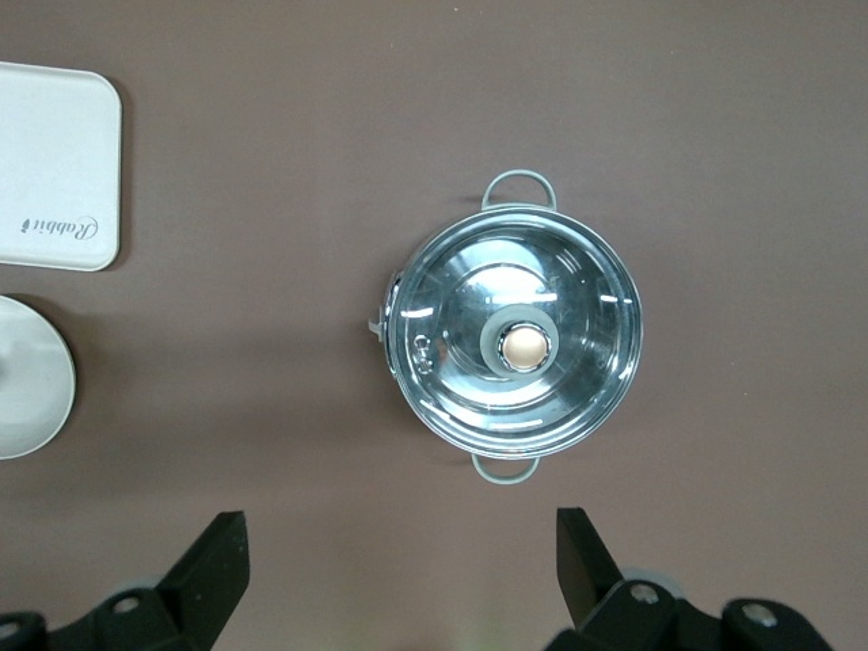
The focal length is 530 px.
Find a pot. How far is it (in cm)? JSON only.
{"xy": [516, 346], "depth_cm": 45.1}
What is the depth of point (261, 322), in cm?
62.2
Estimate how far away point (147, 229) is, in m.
0.606
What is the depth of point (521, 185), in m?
0.600
